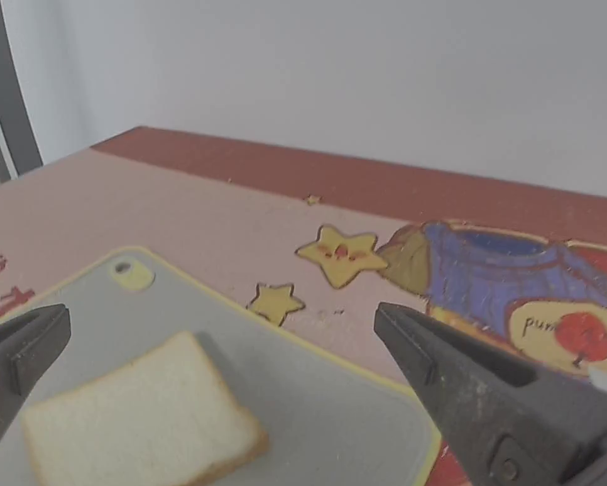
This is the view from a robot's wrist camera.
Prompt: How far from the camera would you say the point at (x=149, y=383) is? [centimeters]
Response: Approx. 15.5 centimeters.

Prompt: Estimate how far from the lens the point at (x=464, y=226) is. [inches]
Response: Approx. 11.2 inches.

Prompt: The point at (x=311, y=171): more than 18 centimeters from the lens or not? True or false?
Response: True.

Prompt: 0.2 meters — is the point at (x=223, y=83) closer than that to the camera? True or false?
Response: False.

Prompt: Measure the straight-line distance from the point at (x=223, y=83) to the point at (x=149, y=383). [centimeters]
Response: Approx. 39.1 centimeters.

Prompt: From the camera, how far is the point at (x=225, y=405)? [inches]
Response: Approx. 5.9 inches.

